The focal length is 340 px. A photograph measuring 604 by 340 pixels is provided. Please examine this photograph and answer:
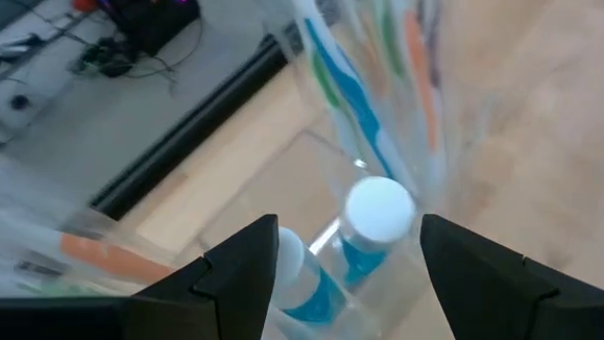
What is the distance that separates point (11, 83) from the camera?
2523 millimetres

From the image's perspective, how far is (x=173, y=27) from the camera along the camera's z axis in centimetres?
215.9

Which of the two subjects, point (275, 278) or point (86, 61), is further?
point (86, 61)

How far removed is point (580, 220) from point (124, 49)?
2487mm

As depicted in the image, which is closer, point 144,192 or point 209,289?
point 209,289

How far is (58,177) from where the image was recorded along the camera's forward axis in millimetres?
1758

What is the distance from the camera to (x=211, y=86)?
1.776 metres

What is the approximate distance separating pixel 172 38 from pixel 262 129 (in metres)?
2.214

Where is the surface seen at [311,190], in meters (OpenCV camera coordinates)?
(0.007, 0.014, 0.230)

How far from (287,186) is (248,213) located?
1.27 inches

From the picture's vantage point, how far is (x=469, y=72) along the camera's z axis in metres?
0.243

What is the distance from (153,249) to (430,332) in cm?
18.8

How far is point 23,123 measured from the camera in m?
2.177

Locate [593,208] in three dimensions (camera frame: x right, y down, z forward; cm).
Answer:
(15.3, 2.0, 17.0)

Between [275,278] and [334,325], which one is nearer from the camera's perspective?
[275,278]

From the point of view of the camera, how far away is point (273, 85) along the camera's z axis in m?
0.301

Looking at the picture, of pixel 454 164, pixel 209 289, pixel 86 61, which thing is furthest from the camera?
pixel 86 61

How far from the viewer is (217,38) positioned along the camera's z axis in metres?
2.016

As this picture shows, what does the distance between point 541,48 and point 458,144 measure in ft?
0.341

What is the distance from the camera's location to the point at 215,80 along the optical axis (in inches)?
70.55

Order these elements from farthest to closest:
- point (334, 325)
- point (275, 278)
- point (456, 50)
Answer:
1. point (456, 50)
2. point (334, 325)
3. point (275, 278)

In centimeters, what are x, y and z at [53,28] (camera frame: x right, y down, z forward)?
(-153.4, -87.5, 213.2)

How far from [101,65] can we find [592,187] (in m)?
2.548
